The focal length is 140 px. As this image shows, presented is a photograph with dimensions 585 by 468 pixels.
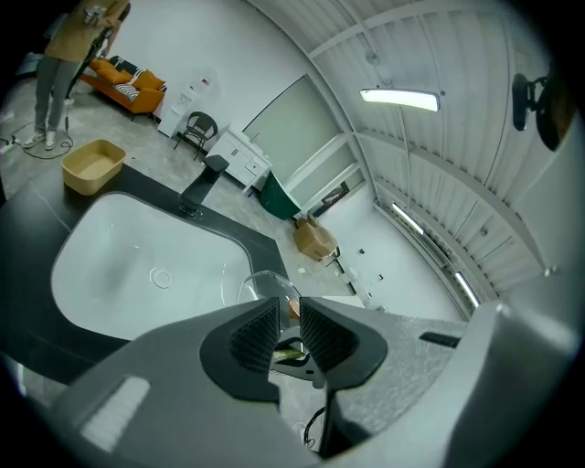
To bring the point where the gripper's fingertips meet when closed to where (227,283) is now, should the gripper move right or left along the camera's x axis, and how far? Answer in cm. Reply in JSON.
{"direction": "left", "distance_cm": 18.4}

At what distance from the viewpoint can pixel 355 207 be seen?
474.9 cm

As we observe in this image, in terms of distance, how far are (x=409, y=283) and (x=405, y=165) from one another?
10.946 feet

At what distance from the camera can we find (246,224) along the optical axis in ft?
6.713

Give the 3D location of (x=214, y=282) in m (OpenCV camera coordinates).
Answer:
(-0.202, 0.140, 0.326)

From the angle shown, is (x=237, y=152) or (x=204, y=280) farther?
(x=237, y=152)

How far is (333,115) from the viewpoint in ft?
8.515

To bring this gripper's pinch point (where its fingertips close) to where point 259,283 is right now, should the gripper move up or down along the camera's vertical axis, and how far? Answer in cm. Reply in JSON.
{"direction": "down", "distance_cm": 11.4}

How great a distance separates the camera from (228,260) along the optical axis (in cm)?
40.0

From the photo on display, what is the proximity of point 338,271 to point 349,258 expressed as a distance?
69.3 centimetres

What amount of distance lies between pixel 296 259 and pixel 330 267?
1934 millimetres

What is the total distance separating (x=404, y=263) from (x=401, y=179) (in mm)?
2578

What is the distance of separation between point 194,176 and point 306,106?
8.740ft

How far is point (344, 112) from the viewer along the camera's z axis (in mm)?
2505

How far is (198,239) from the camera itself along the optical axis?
1.178 ft

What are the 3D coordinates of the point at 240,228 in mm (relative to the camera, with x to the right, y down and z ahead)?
(-193, -5, 520)

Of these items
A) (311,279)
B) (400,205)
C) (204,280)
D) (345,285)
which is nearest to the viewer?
(204,280)

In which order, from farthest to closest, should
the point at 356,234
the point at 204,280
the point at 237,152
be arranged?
1. the point at 356,234
2. the point at 237,152
3. the point at 204,280

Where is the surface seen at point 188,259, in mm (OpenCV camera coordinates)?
(-270, 77, 314)

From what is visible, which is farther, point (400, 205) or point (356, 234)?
point (356, 234)

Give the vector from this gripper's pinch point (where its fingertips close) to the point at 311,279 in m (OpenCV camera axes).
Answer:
(0.394, 0.887, 2.426)

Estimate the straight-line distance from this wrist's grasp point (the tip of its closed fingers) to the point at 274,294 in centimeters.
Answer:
35.6

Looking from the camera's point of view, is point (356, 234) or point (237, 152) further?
point (356, 234)

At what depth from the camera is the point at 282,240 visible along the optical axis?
2695 millimetres

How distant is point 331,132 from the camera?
2.911 metres

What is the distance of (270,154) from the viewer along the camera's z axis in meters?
2.903

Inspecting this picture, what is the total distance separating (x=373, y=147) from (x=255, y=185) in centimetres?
310.5
